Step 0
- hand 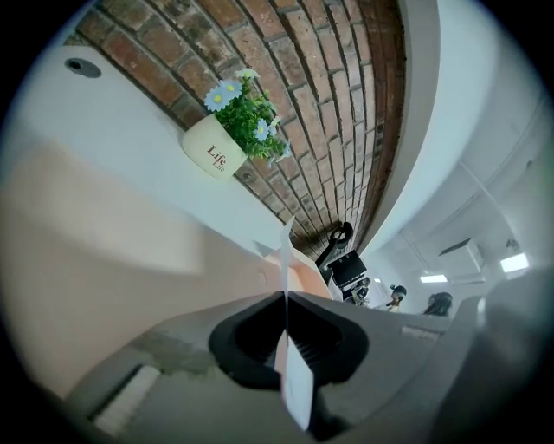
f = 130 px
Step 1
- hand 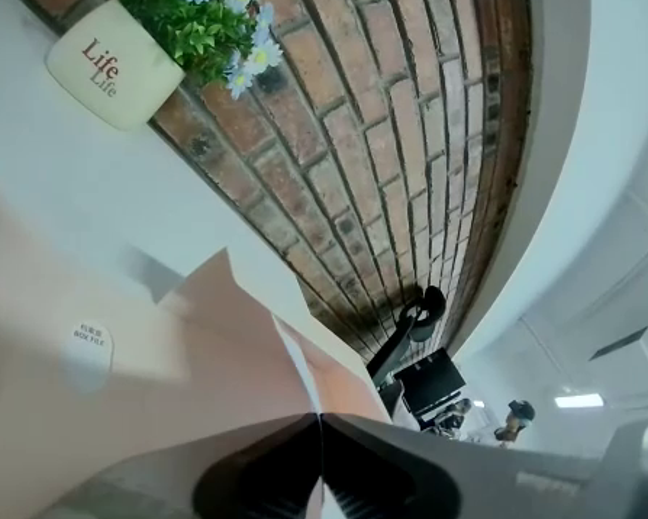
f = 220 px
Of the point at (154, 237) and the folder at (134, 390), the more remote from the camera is the point at (154, 237).
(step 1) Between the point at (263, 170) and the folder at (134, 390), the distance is 320 mm.
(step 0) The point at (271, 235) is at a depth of 367 mm.
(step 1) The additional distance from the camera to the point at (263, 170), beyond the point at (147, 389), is 255 mm.
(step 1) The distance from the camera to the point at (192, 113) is 231 mm.
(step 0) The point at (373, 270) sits 3476 mm from the camera.
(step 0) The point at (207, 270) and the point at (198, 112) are 301 mm apart.
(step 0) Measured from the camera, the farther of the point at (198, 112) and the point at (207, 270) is the point at (198, 112).
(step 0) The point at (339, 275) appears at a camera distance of 1698 mm.
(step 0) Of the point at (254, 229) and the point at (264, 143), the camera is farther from the point at (254, 229).
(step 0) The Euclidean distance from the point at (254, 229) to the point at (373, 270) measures 4617 mm.
